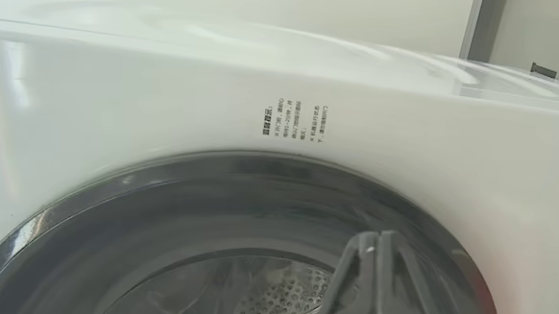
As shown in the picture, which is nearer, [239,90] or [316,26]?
[239,90]

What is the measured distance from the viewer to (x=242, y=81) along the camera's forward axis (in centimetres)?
39.1

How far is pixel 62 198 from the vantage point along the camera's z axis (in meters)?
0.412

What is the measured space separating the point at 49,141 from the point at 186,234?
118 mm

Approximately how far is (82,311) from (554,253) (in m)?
0.446

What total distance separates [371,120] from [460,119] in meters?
0.079

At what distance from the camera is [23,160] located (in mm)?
409

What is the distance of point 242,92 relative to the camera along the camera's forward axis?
0.393 m

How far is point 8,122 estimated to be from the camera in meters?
0.403

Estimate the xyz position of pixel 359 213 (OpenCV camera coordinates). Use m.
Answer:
(0.066, 0.047, 0.399)

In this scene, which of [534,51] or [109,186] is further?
[534,51]

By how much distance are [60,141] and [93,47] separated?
7.5 cm

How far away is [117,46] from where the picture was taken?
15.28 inches

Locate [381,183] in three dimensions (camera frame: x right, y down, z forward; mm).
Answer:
(85, 21, 398)

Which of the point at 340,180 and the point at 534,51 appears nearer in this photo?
the point at 340,180

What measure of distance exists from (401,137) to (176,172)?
181mm

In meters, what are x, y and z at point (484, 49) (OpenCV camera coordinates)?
(0.480, -0.261, 1.099)

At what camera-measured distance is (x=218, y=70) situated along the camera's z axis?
39.0 cm

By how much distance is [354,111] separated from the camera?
395 mm

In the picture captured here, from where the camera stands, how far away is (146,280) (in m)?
0.450

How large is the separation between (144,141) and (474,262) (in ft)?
0.988
